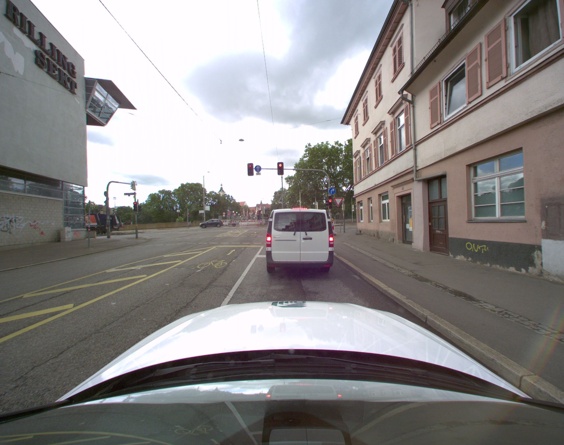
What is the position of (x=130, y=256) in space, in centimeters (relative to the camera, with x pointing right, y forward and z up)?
(-713, 968, -158)

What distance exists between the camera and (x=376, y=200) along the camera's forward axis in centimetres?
1437

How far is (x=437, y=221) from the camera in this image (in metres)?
8.62

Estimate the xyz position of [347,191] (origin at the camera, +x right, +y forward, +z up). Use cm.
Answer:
(1524, 5222, 725)

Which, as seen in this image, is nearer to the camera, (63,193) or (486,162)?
(486,162)

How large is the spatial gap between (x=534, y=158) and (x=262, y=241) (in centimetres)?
1222

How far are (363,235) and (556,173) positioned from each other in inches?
462

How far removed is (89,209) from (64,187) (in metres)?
7.06

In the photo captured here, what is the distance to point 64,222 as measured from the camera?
669 inches

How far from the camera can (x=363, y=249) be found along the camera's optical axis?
1009 centimetres

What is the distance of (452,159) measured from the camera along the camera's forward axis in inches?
289

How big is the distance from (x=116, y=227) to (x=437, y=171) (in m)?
44.3

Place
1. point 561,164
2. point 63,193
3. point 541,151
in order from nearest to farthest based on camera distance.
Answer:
point 561,164
point 541,151
point 63,193

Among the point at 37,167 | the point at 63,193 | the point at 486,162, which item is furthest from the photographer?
the point at 63,193

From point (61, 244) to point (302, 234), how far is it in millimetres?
18707

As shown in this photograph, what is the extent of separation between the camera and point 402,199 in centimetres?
1130

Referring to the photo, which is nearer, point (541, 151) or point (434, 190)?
point (541, 151)

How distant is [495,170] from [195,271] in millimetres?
9275

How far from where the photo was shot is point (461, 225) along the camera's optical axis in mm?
7100

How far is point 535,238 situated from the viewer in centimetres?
498

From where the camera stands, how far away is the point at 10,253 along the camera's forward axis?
11.5m

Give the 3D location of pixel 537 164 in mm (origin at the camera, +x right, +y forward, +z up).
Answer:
(5854, 4914, 1314)

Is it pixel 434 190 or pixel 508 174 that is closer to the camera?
pixel 508 174
